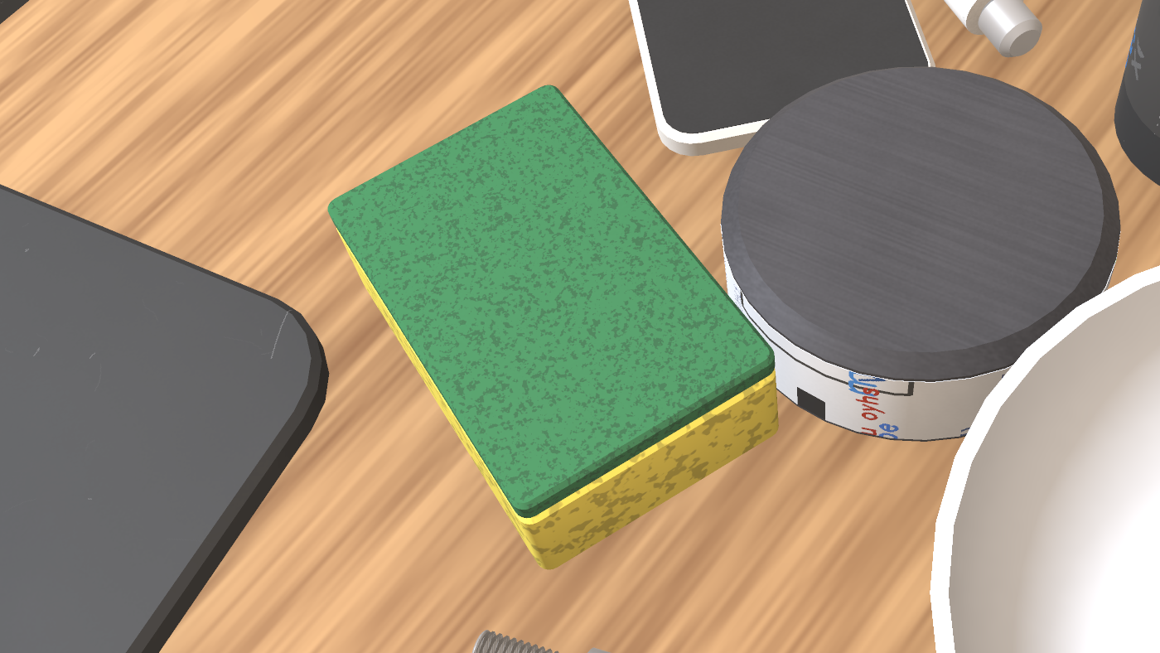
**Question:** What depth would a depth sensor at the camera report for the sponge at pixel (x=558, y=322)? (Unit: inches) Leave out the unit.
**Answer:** 11.9

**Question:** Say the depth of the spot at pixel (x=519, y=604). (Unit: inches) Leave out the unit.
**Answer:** 12.0

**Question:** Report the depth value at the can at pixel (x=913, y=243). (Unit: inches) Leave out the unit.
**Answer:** 11.7

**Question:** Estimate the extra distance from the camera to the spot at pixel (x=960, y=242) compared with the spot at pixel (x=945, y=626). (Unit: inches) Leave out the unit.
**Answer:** 2.5

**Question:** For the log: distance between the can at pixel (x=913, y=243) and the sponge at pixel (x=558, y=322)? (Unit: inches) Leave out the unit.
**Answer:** 3.0

